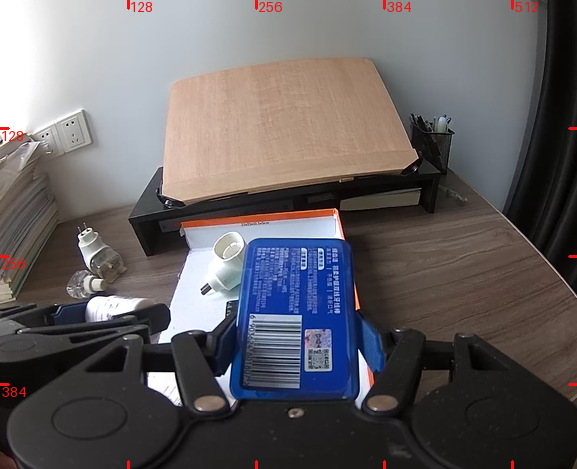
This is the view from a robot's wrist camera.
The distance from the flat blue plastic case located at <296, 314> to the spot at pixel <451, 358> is 6.7cm.
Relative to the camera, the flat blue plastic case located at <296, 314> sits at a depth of 12.4cm.
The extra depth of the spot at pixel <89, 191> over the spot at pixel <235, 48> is 12.0cm.
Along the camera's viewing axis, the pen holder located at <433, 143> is 54.2cm out.
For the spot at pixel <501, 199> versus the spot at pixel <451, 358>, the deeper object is the spot at pixel <501, 199>.
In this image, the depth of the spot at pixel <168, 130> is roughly 45.5cm.
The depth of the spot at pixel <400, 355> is 7.4cm.
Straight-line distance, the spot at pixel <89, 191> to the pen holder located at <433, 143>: 78.9cm.
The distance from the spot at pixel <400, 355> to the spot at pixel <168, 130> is 49.5cm.
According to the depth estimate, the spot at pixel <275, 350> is 11.4cm from the camera.
